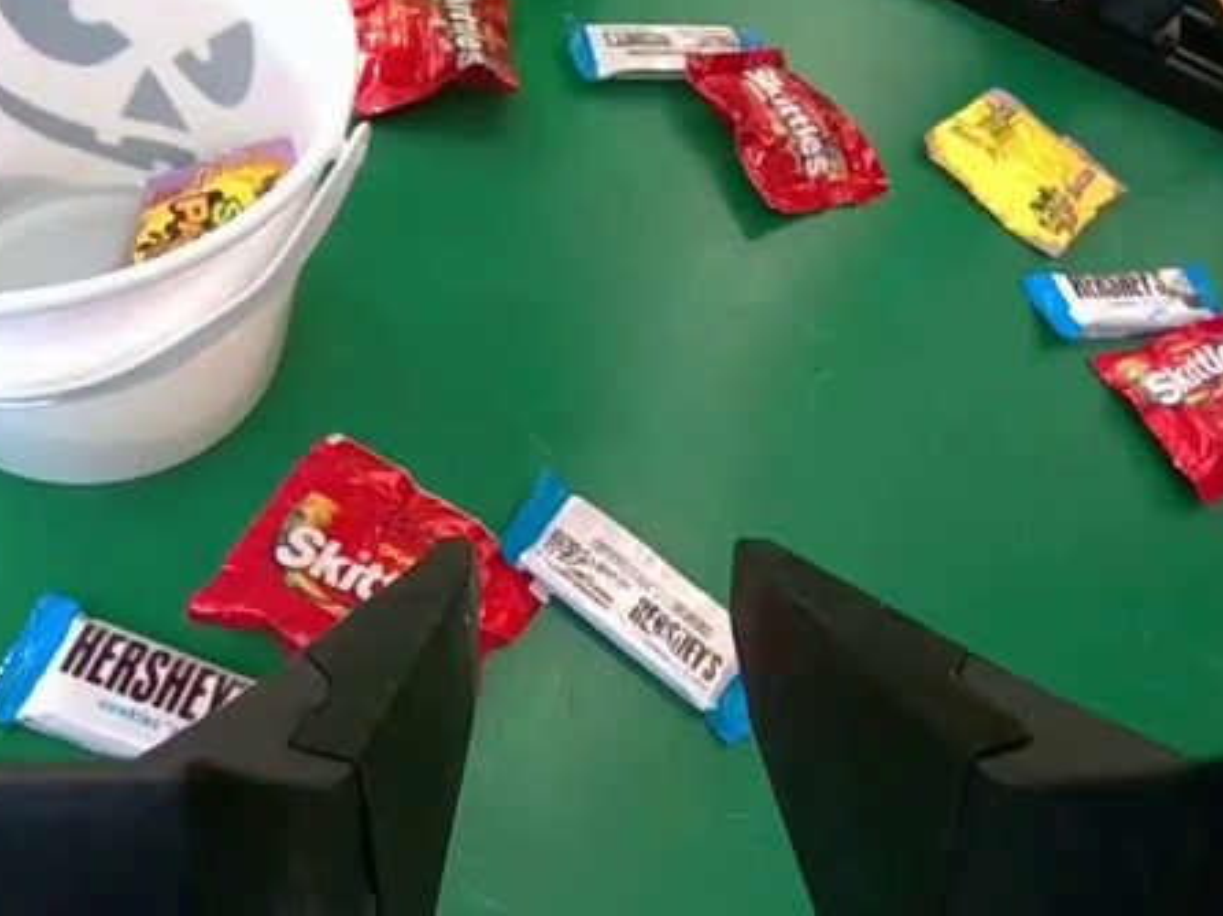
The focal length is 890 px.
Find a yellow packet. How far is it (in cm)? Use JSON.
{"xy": [1026, 171], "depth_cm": 40.0}
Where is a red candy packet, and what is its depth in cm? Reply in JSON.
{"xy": [1202, 382], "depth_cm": 35.4}
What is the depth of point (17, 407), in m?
0.18
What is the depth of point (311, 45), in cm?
21.3
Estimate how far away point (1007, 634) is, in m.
0.30
